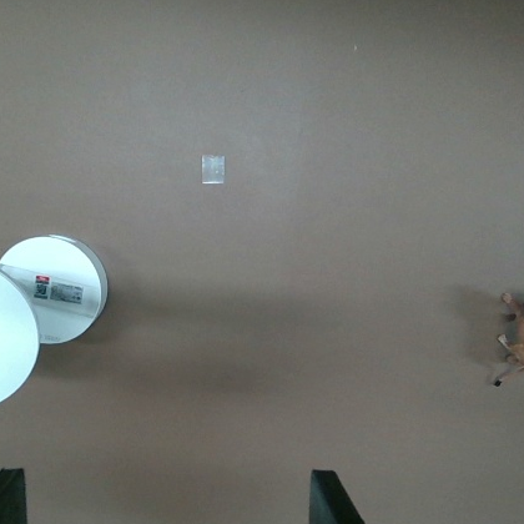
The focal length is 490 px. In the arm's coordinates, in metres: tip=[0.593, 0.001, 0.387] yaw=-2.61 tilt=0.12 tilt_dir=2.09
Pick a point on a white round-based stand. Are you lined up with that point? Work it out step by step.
White round-based stand: at (59, 271)
Going straight down, the gripper lands at: (190, 280)
Offset right in the image ≈ -0.140 m
Offset up in the image ≈ 0.017 m
Image right, in the arm's axes = (cos(yaw), sin(yaw)) = (cos(-2.61), sin(-2.61)) = (-0.862, -0.507)
Image up, in the arm's axes = (-sin(yaw), cos(yaw)) = (0.507, -0.862)
Move = offset right * image right + offset up * image up = -0.140 * (-0.862, -0.507) + 0.017 * (0.507, -0.862) = (0.129, 0.056) m
Goal = tip + move = (0.593, 0.001) + (0.129, 0.056) = (0.722, 0.057) m
Length of the move = sqrt(0.129^2 + 0.056^2) = 0.141 m
Lined up (within 0.02 m)? 0.141 >= 0.02, so no
